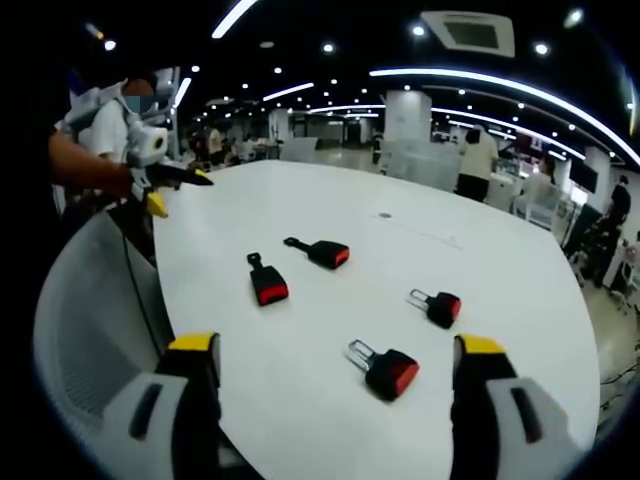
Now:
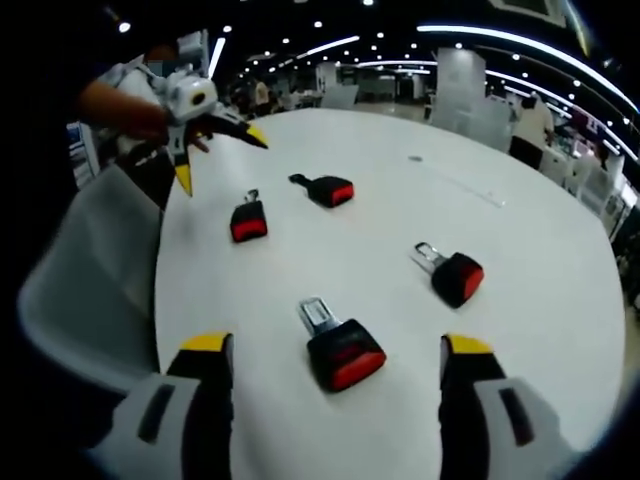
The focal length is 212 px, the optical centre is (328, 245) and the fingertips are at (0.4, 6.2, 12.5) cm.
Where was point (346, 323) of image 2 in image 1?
[388, 352]
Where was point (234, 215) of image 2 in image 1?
[254, 281]
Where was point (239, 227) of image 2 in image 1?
[264, 292]
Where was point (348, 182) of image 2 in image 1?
[344, 246]
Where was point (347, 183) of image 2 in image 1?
[344, 247]
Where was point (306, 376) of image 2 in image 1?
[367, 394]
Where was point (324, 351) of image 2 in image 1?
[382, 372]
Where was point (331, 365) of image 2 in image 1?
[390, 381]
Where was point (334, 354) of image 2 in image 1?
[390, 372]
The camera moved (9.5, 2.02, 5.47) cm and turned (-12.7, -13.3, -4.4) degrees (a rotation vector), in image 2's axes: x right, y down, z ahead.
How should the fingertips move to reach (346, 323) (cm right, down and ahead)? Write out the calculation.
Same point in image 1: (388, 352)
Lens distortion: too large to triangulate
Estimated depth ≈ 15.7 cm
Right of the camera ≈ 1.4 cm
Down from the camera ≈ 6.1 cm
From the fingertips = (right, down, depth) - fingertips = (1.4, 6.1, 15.7) - (0.4, 6.2, 12.5) = (1.0, -0.1, 3.2) cm
Between the fingers? no
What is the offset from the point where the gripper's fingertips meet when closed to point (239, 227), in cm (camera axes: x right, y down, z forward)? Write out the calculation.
Same point in image 1: (264, 292)
Lens distortion: small
Without the rotation = (264, 292) rotated by (12.7, 13.3, 4.4) degrees = (315, 240)
Disparity in x = 315 - 239 = 76 px
Pixels from centre = 315 - 328 = -13 px
Depth = (focal length × move right - pixels from centre × move ahead) / disparity = (212 × 9.5 - (-13) × 5.47) / 76 = (2014 - (-71.11)) / 76 = 2085.11 / 76 = 27.4 cm
Right of the camera ≈ -12.3 cm
Down from the camera ≈ -2.4 cm
From the fingertips = (right, down, depth) - fingertips = (-12.3, -2.4, 27.4) - (0.4, 6.2, 12.5) = (-12.7, -8.6, 14.9) cm
Between the fingers? no
